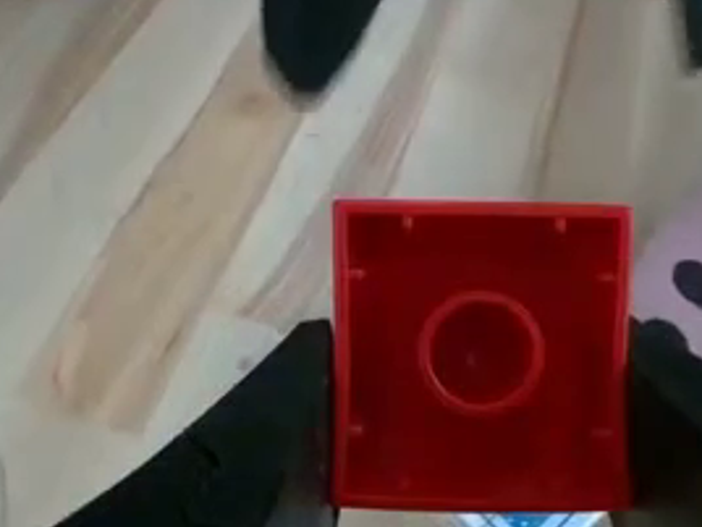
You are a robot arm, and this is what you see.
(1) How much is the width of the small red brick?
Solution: Looks like 0.032 m.
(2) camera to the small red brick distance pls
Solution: 0.093 m, roughly.
